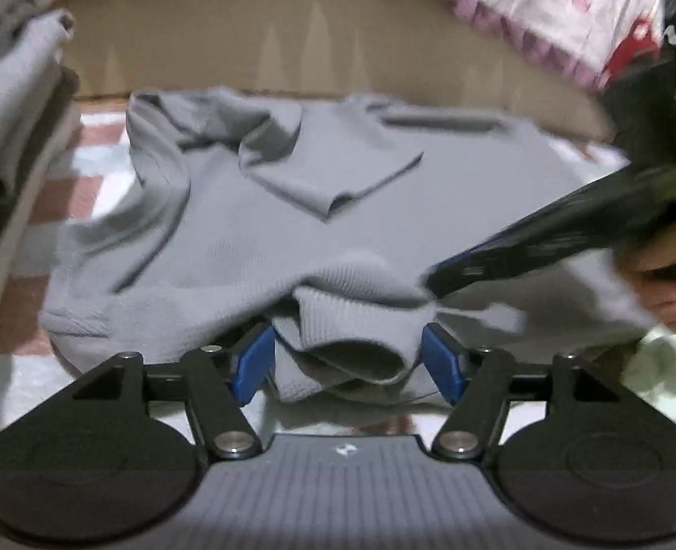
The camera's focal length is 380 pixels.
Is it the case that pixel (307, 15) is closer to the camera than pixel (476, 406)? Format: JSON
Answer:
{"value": false}
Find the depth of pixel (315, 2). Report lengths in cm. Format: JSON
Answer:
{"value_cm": 38.5}
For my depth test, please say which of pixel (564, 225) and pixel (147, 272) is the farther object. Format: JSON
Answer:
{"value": "pixel (147, 272)"}
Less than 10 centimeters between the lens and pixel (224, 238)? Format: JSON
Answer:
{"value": false}
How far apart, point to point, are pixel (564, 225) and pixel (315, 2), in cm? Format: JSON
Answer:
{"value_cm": 41.2}
